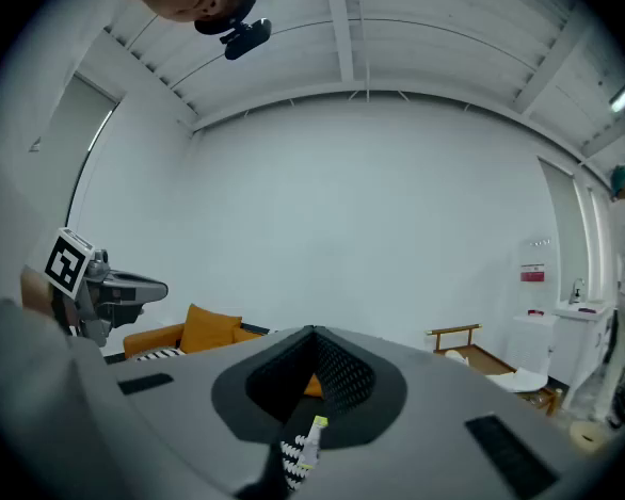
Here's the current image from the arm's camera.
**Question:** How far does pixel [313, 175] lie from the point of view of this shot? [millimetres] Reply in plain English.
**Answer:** It's roughly 1314 mm from the lens.

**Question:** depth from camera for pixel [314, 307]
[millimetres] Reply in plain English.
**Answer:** 1147 mm or so.

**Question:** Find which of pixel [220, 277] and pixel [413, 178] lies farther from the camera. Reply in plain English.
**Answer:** Pixel [220, 277] sits farther back.

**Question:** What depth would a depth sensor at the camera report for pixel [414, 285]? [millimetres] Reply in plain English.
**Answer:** About 1010 mm from the camera.

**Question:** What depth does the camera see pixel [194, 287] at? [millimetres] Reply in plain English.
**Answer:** About 1409 mm from the camera.

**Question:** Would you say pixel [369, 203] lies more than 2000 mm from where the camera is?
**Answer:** no

